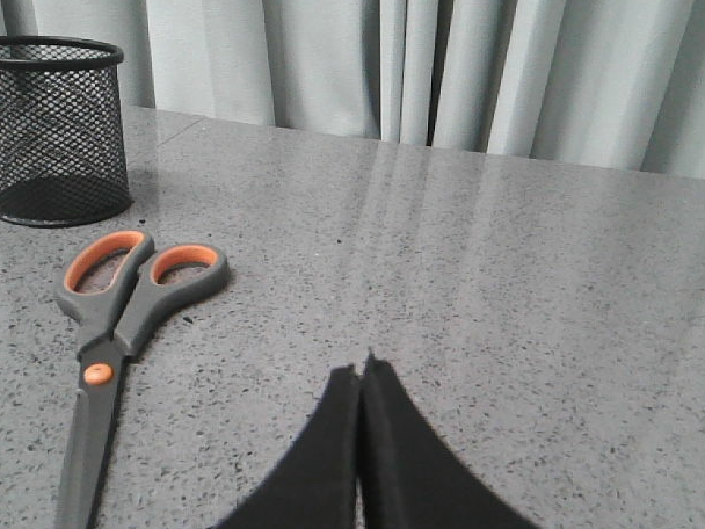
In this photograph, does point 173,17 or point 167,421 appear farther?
point 173,17

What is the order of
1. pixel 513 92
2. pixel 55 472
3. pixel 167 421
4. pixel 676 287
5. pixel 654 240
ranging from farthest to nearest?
pixel 513 92 > pixel 654 240 > pixel 676 287 > pixel 167 421 > pixel 55 472

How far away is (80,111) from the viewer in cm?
33.1

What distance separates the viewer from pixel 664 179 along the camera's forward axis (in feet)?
1.814

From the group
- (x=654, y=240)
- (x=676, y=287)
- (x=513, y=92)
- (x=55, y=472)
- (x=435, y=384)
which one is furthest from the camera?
(x=513, y=92)

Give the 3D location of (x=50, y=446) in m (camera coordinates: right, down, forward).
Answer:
(-0.104, 0.062, 0.201)

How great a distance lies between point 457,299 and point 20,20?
0.584 m

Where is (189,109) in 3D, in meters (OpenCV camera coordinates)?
(-0.175, -0.167, 0.615)

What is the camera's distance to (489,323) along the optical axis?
29.3 centimetres

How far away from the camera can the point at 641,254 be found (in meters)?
0.389

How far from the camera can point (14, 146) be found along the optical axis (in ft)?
1.072

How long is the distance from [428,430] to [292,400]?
15.2 cm

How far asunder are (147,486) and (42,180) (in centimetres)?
22.3

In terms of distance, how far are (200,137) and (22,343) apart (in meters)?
0.327

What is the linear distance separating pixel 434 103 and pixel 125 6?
0.337 meters

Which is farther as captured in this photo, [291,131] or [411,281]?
[291,131]

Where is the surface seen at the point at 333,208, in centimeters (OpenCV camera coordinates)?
(-1.4, -4.1, 41.6)

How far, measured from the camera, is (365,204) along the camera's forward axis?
42.9 cm

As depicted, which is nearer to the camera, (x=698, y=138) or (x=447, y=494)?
(x=447, y=494)

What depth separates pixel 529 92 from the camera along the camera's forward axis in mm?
569

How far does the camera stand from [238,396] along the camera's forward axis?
0.230 meters

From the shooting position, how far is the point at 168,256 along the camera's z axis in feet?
1.006

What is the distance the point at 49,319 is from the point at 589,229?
0.357 meters
